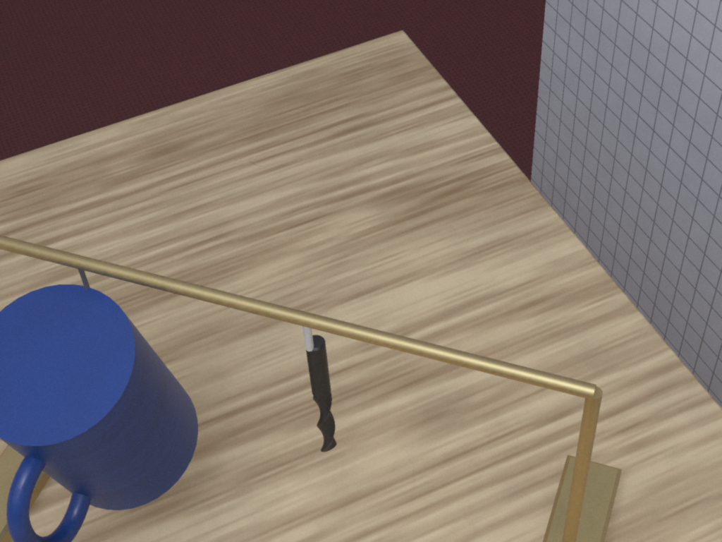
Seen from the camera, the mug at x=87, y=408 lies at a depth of 490 mm.
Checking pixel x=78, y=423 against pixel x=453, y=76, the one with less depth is pixel x=78, y=423.
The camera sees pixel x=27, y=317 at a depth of 516 mm.
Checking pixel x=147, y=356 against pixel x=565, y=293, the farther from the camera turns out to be pixel x=565, y=293.
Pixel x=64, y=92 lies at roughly 2392 mm from the camera.
